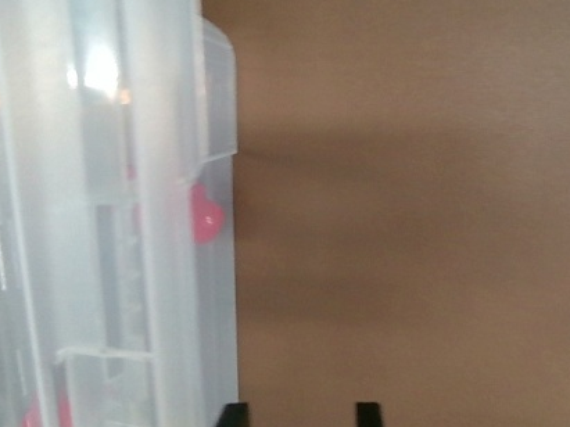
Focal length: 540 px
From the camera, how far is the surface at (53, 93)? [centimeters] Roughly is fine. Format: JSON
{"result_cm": 21}
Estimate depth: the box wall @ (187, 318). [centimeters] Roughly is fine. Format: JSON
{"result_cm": 19}
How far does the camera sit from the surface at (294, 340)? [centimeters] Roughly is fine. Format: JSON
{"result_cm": 33}
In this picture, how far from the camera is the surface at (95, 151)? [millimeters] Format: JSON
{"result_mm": 210}
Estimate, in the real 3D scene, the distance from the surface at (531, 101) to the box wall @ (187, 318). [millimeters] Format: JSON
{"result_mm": 202}
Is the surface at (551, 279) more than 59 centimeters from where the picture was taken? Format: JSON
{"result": false}
